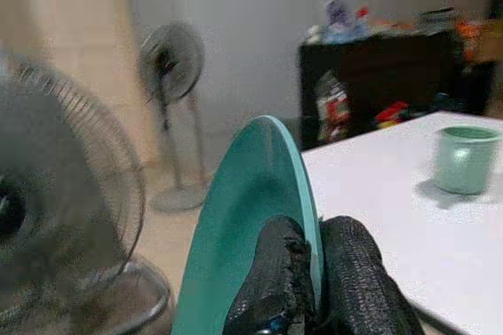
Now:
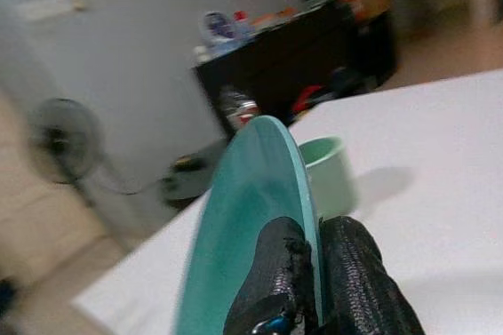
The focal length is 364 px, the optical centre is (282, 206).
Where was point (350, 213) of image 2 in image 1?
[478, 196]
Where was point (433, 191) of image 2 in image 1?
out of view
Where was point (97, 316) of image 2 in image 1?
hidden
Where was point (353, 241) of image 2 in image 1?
on the gripper
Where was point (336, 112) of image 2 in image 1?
[451, 123]
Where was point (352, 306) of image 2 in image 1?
on the gripper
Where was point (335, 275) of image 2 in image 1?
on the gripper
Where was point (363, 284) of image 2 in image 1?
on the gripper
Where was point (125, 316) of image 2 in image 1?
hidden
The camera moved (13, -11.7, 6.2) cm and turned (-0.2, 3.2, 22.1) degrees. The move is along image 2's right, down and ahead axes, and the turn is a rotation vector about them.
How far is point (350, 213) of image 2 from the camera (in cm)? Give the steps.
In image 1: (478, 196)
Lens distortion: small
Without the rotation = (478, 196) rotated by (0.2, -3.2, -22.1) degrees = (435, 128)
Shift in x = 435 - 350 = 85 px
Pixels from centre = 435 - 282 = 153 px
Depth = (focal length * move right - pixels from centre * move ahead) / shift = (364 * 13 - 153 * 6.2) / 85 = (4732 - 948.6) / 85 = 3783.4 / 85 = 44.5 cm
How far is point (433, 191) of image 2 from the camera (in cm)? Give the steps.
In image 1: out of view, so can't triangulate
Estimated depth ~ 42.1 cm
